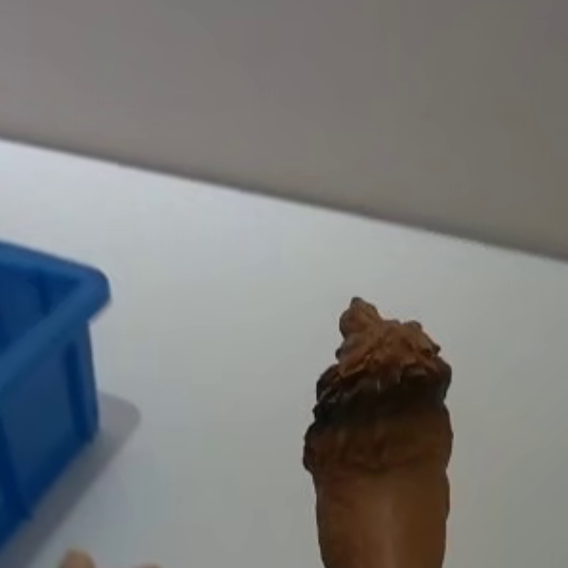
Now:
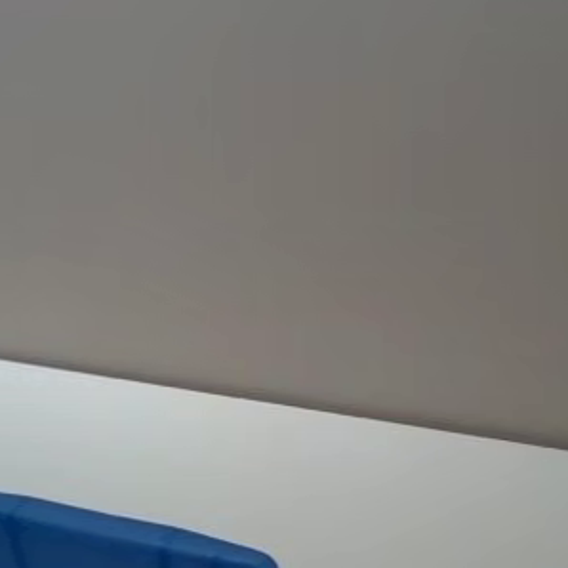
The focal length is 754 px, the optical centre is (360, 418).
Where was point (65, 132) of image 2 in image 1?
out of view
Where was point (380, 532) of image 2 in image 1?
[250, 295]
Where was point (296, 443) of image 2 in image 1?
[175, 209]
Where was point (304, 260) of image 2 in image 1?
[187, 2]
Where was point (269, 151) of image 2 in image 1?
out of view
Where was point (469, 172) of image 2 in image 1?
out of view
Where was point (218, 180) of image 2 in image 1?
out of view
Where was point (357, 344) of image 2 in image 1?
[246, 107]
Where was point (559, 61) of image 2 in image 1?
out of view
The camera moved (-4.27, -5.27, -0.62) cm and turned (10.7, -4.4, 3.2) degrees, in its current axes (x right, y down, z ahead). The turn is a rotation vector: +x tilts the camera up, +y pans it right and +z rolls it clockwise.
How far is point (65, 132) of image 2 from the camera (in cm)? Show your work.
In image 1: out of view, so can't triangulate
Depth ~ 51.0 cm
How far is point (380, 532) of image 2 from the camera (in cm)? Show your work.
In image 1: (250, 295)
Lens distortion: small
Corrected for the turn = (250, 295) rotated by (-10.7, 4.4, -3.2) degrees = (307, 442)
Parallax in y = 442 - 532 = -90 px
Pixels from centre = 442 - 418 = 24 px
Depth = (focal length * move down - pixels from centre * move ahead) / parallax = (754 * (-5.27) - 24 * (-0.62)) / (-90) = (-3973.58 - (-14.88)) / (-90) = -3958.7 / (-90) = 44.0 cm
